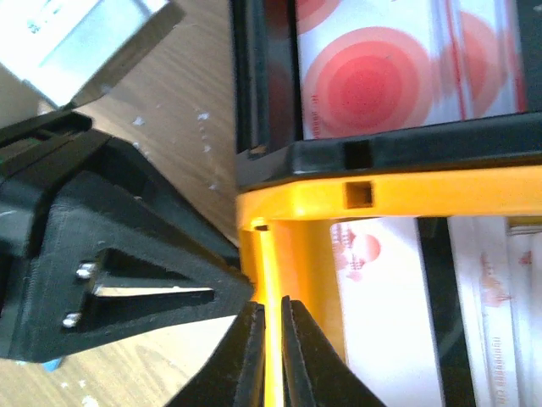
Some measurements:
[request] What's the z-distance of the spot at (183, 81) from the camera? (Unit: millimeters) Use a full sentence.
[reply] Looking through the camera, the spot at (183, 81) is about 187 mm away.
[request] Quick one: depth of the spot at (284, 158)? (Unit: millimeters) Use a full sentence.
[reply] From where the picture was taken, the spot at (284, 158) is about 88 mm away.
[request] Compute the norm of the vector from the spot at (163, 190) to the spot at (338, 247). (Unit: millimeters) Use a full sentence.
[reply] A straight line from the spot at (163, 190) to the spot at (338, 247) would be 80 mm long.
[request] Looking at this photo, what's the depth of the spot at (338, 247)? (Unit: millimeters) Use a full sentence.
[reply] The spot at (338, 247) appears at a camera distance of 149 mm.
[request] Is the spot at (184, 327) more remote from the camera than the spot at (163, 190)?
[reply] yes
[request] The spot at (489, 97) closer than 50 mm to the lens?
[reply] no
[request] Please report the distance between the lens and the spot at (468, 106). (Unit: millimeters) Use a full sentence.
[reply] The z-distance from the camera to the spot at (468, 106) is 129 mm.
